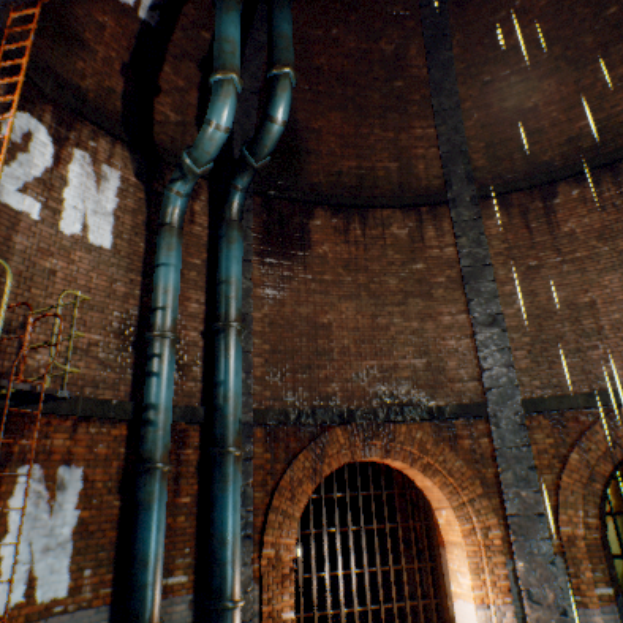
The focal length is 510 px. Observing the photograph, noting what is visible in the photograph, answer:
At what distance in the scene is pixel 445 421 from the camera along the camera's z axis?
10599 mm

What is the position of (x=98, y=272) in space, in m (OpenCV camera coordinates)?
(-3.50, -0.68, 8.36)

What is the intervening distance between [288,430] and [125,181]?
5.59 meters

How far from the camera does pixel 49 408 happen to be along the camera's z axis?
718cm

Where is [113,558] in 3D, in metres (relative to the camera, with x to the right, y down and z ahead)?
(-2.81, 3.46, 7.65)

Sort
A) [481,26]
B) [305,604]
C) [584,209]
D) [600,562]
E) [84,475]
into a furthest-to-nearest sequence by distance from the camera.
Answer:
[305,604] > [481,26] > [584,209] > [600,562] > [84,475]

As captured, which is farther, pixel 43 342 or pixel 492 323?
pixel 492 323

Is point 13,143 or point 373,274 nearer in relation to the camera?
point 13,143

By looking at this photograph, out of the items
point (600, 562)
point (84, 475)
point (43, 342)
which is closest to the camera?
point (43, 342)

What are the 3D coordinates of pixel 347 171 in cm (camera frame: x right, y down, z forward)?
(89, -352, 1228)

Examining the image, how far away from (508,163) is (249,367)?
785cm

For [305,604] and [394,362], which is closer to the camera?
[394,362]

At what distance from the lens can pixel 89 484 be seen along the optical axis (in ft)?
24.9

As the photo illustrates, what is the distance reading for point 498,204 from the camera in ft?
38.6

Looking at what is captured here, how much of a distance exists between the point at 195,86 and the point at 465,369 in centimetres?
851

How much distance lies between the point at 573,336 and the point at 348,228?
5.32m

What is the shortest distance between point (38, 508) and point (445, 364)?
7681 mm

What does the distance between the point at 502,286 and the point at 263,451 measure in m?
6.20

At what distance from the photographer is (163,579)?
810 centimetres

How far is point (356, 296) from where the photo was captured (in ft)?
37.1

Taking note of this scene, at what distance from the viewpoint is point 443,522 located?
34.9 ft

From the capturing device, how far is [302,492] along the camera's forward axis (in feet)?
31.9

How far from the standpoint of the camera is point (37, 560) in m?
6.84
